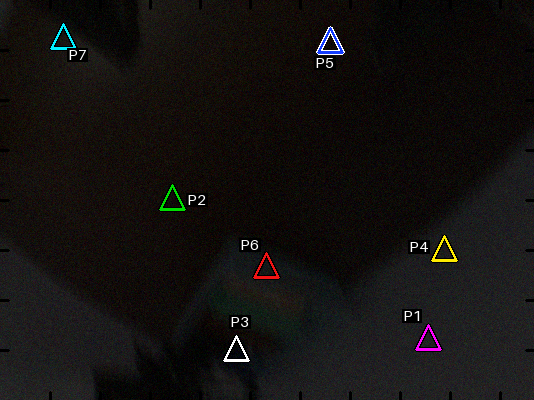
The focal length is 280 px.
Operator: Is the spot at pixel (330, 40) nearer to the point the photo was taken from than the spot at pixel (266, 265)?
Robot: yes
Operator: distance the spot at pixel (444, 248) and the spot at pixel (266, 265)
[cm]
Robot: That's roughly 28.7 cm.
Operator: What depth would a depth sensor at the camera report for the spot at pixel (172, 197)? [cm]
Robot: Roughly 36.8 cm.
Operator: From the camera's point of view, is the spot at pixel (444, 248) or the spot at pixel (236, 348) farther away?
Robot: the spot at pixel (236, 348)
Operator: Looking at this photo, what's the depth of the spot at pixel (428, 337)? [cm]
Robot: Close to 31.5 cm.
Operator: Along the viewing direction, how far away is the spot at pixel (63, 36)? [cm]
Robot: Estimated at 25.2 cm.
